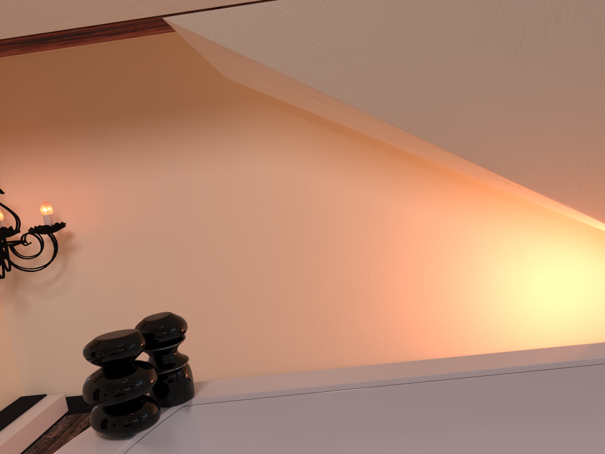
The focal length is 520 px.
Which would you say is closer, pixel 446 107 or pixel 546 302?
pixel 446 107

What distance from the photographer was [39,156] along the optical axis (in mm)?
2705

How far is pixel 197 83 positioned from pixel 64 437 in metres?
1.90

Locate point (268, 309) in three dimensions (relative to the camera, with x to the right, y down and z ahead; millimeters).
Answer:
(-180, 326, 2774)

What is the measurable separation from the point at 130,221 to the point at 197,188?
0.40 m

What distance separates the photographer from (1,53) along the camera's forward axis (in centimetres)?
141

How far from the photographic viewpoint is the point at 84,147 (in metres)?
2.69

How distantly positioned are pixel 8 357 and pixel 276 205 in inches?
66.3

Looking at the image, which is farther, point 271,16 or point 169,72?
point 169,72

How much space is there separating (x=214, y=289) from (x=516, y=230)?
62.2 inches

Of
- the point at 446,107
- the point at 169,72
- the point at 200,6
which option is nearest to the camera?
the point at 200,6

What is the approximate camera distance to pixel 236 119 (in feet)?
8.63

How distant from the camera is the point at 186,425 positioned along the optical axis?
122 cm

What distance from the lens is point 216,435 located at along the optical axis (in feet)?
4.06

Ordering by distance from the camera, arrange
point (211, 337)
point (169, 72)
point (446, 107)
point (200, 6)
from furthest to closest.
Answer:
1. point (211, 337)
2. point (169, 72)
3. point (446, 107)
4. point (200, 6)

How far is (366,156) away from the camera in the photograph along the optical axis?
2619 mm

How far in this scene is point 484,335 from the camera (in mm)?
2738

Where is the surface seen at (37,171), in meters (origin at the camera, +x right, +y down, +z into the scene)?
(-1.37, -0.40, 2.72)

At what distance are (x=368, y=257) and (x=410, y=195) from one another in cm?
38

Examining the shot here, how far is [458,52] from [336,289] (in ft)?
5.11

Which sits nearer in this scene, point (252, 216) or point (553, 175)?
point (553, 175)

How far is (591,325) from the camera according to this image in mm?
2695

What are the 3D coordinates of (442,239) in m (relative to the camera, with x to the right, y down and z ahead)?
(0.71, -0.04, 2.66)
